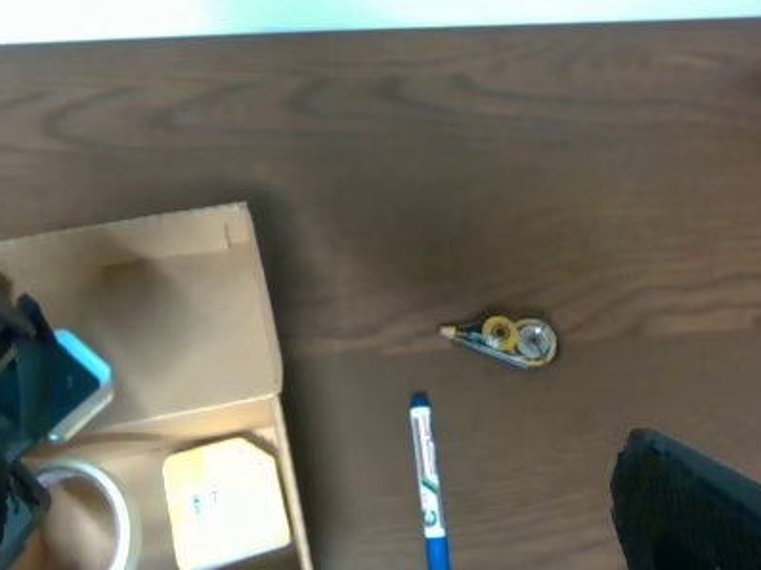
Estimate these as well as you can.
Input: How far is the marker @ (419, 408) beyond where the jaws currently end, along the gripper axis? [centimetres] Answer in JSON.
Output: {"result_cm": 32}
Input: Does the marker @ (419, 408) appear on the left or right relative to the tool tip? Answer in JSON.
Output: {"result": "right"}
